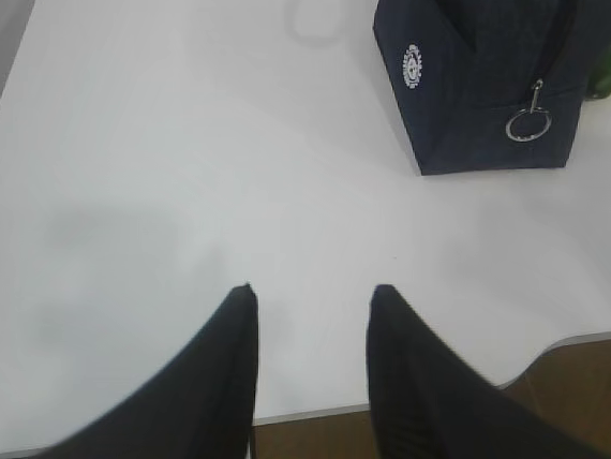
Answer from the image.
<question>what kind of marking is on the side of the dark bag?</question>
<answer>a small white round emblem</answer>
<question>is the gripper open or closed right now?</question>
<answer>open</answer>
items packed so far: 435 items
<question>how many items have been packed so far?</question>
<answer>435 items</answer>
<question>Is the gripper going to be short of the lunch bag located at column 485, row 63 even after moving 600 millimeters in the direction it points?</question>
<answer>no</answer>
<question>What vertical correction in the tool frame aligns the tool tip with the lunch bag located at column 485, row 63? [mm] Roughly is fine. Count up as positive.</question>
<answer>+24</answer>
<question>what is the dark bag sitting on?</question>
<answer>the white table</answer>
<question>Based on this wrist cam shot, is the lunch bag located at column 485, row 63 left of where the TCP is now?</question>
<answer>no</answer>
